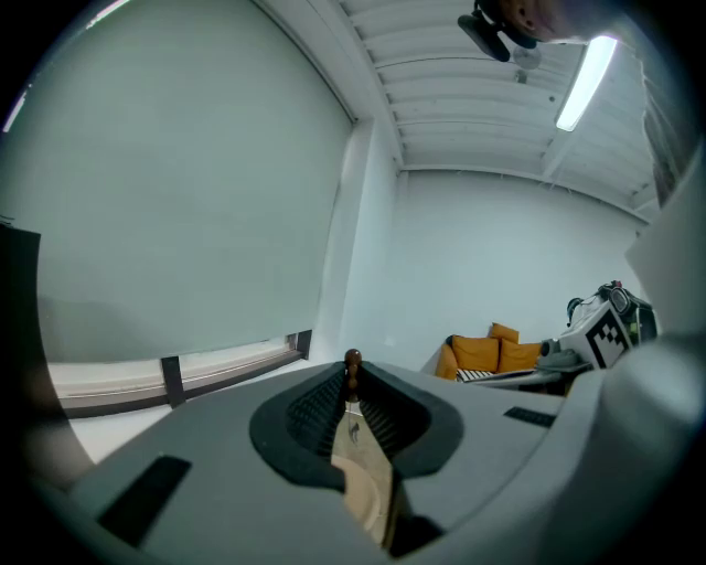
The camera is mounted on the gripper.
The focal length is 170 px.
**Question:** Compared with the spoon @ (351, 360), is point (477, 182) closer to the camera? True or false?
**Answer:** False

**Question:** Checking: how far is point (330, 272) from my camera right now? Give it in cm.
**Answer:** 119.9 centimetres

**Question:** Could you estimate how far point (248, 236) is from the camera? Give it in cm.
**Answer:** 65.8 centimetres

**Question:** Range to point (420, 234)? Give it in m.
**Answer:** 1.915 metres

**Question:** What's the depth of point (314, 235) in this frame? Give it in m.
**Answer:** 1.066 metres

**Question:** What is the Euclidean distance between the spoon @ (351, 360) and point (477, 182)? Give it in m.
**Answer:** 2.592 metres

